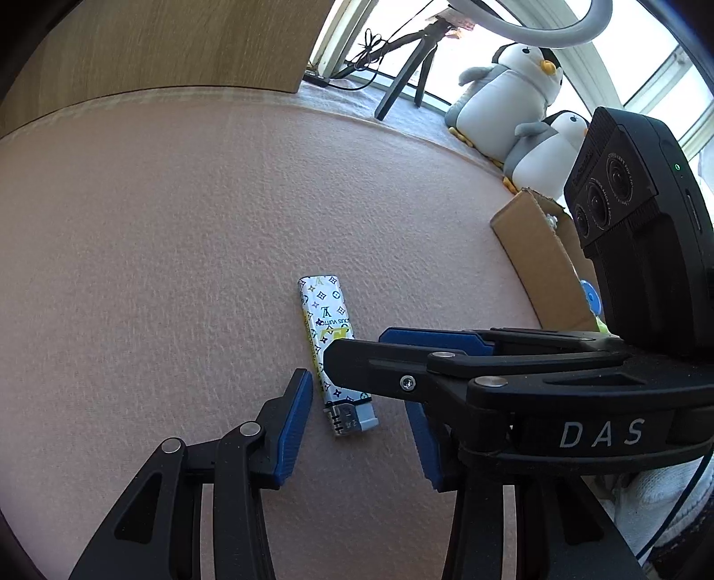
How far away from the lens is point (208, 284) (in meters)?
0.12

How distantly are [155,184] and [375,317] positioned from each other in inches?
6.77

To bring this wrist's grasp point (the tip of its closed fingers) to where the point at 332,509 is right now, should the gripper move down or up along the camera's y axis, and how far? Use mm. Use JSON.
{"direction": "down", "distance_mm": 61}

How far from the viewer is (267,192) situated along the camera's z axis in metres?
0.17

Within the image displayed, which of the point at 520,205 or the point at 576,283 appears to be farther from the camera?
the point at 520,205

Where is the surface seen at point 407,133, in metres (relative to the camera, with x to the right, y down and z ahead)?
(0.066, -0.228, 0.312)

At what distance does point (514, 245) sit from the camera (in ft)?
0.85

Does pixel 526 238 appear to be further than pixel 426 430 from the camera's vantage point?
Yes

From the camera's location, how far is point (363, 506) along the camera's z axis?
10.8 cm

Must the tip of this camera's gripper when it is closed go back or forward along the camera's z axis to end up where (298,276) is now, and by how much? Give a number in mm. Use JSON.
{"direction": "forward", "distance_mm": 20}

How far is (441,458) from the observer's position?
0.221ft

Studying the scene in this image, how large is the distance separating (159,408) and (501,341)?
16.4cm

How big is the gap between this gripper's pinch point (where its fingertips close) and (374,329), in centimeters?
3.4

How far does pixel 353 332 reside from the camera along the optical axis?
0.490ft

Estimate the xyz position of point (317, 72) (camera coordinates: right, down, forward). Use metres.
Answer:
(-0.065, -0.369, 0.319)

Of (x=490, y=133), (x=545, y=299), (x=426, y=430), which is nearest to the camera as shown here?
(x=426, y=430)

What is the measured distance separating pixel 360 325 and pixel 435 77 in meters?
0.55

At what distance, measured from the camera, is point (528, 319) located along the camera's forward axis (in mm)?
237

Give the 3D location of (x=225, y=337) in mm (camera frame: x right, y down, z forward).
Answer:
(-63, 16, 119)

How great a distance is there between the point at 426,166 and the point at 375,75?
0.877 feet

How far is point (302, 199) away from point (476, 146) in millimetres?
423

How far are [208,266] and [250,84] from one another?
263mm

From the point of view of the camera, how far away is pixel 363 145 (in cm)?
24.8

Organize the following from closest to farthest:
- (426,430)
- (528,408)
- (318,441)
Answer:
1. (528,408)
2. (426,430)
3. (318,441)

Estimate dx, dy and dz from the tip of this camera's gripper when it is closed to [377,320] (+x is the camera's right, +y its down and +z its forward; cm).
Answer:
(1.1, -2.6, 2.9)

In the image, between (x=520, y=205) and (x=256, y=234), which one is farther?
(x=520, y=205)

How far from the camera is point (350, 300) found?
6.22 inches
